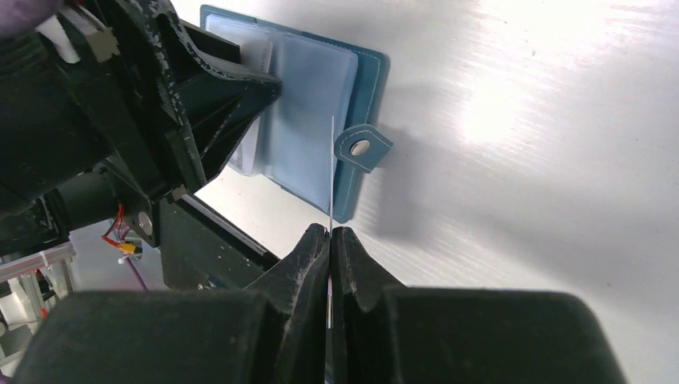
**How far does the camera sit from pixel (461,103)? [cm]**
Around 16.0 centimeters.

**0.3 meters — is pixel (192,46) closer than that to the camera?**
yes

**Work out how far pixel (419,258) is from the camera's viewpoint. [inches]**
7.8 inches or so.

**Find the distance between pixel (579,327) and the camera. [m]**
Somewhere near 0.032 meters.

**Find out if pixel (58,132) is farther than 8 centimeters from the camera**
yes

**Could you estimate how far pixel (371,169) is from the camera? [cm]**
I'd say 18.6 centimeters.

